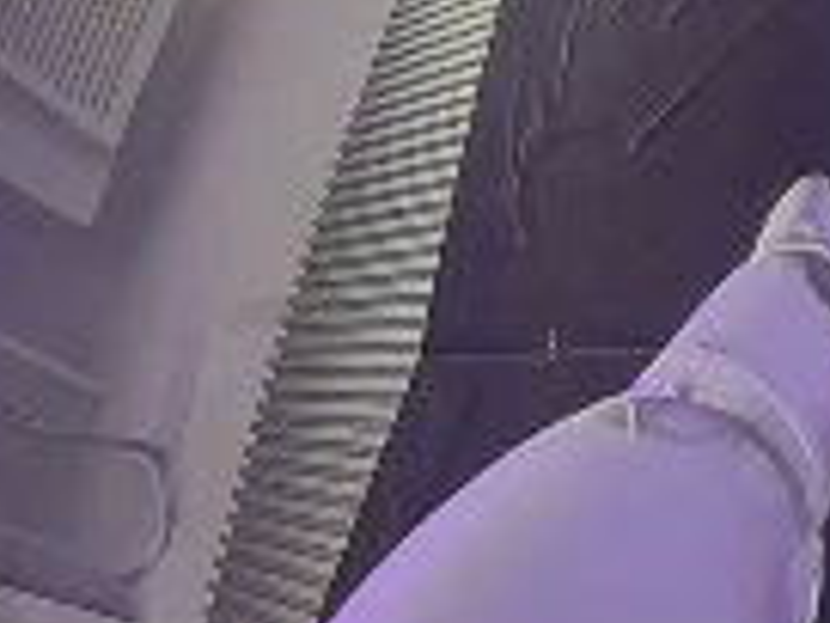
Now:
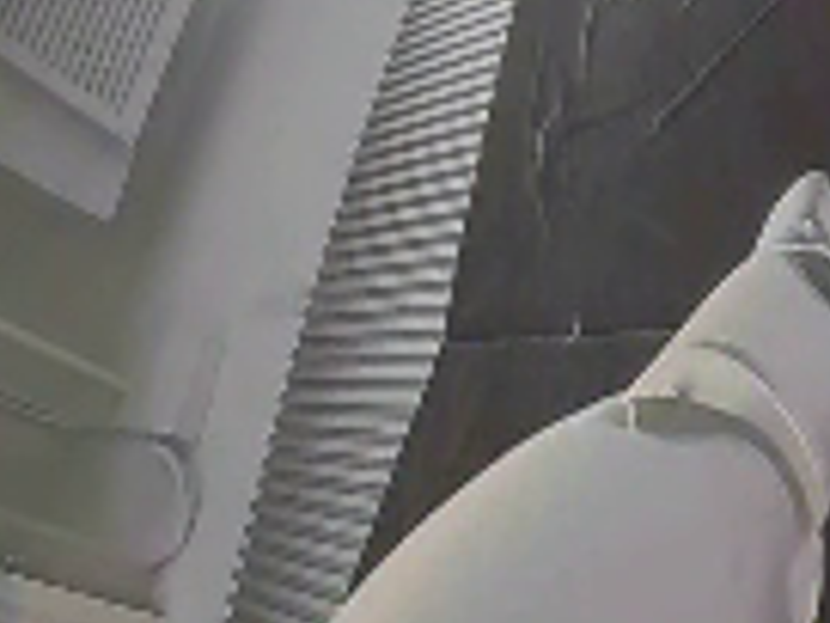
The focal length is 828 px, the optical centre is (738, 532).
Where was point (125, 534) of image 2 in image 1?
[102, 541]
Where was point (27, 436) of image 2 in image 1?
[6, 442]
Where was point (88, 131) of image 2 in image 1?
[70, 136]
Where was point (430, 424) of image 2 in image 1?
[406, 437]
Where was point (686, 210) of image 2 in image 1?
[664, 227]
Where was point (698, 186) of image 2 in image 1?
[676, 203]
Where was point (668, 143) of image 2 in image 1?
[647, 159]
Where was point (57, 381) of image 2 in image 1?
[37, 387]
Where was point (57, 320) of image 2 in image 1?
[37, 325]
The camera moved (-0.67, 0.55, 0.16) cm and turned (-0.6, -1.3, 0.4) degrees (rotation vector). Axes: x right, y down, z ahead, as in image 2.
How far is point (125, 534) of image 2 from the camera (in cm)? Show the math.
In image 1: (102, 541)
Lens distortion: too large to triangulate
Estimated depth ≈ 156.1 cm
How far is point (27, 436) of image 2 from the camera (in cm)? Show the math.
In image 1: (6, 442)
Lens distortion: too large to triangulate
Estimated depth ≈ 144.1 cm
